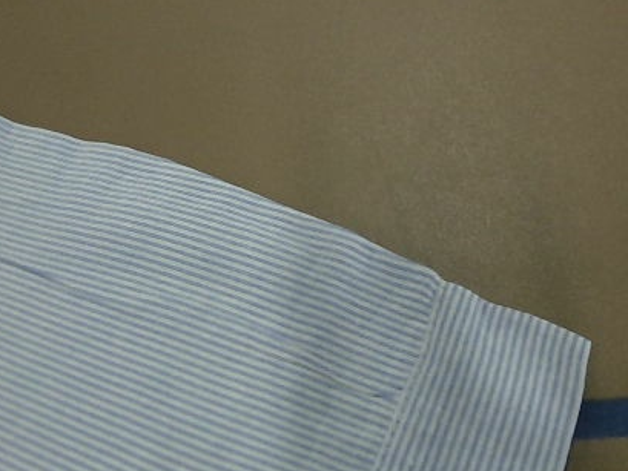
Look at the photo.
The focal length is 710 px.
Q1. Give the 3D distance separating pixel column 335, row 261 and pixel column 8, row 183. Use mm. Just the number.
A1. 124

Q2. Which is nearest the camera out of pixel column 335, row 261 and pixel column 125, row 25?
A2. pixel column 335, row 261

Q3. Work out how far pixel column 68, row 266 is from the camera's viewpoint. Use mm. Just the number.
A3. 235

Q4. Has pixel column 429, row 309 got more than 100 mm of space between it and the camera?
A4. Yes.

